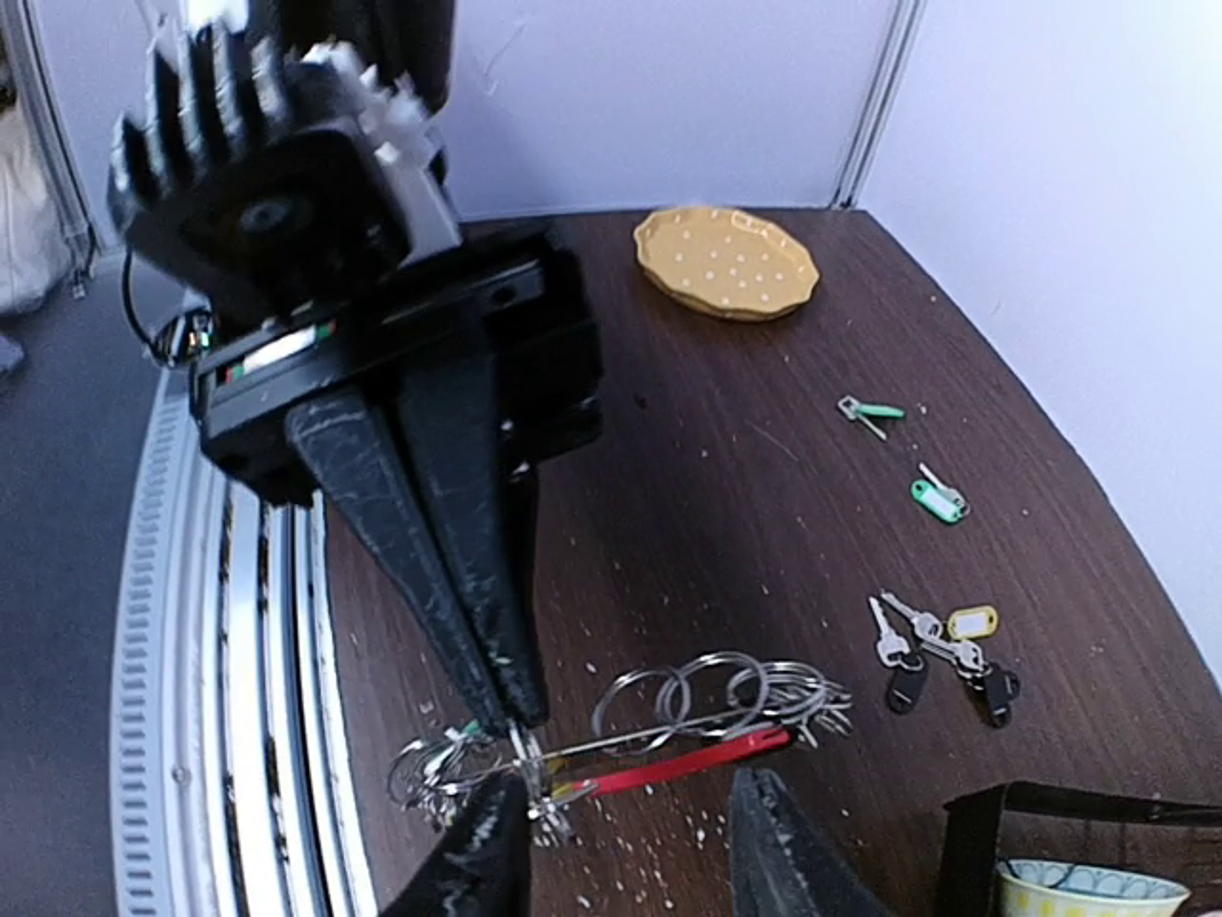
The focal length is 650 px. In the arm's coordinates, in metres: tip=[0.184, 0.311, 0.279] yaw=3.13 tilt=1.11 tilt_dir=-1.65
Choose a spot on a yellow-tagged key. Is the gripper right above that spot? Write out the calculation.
Yellow-tagged key: at (974, 621)
Spot straight below the gripper: (560, 878)
Offset right in the image ~ 0.298 m
Offset up in the image ~ 0.157 m
Image right, in the arm's axes = (cos(yaw), sin(yaw)) = (cos(3.13), sin(3.13)) = (-1.000, 0.012)
Image up, in the arm's axes = (-sin(yaw), cos(yaw)) = (-0.012, -1.000)
Move = offset right * image right + offset up * image up = 0.298 * (-1.000, 0.012) + 0.157 * (-0.012, -1.000) = (-0.300, -0.153) m
Target = tip + move = (0.184, 0.311) + (-0.300, -0.153) = (-0.116, 0.158) m
Length of the move = sqrt((-0.300)**2 + (-0.153)**2) = 0.337 m
Lined up (within 0.02 m)? 0.337 >= 0.02, so no
